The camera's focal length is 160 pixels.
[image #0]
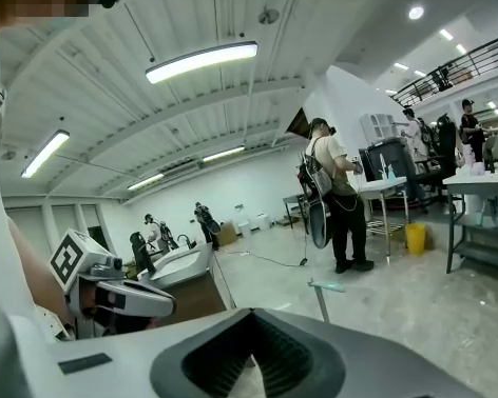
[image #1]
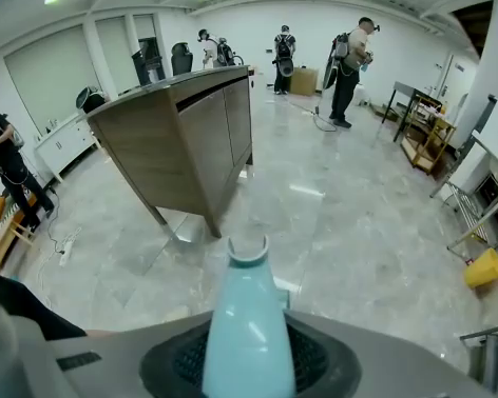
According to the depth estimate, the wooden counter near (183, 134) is 0.47 meters from the camera.
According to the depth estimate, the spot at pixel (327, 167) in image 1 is 1.32 meters from the camera.
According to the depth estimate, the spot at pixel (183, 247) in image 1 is 0.85 meters from the camera.
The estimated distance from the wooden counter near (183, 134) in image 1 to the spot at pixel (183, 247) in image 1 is 0.64 meters.
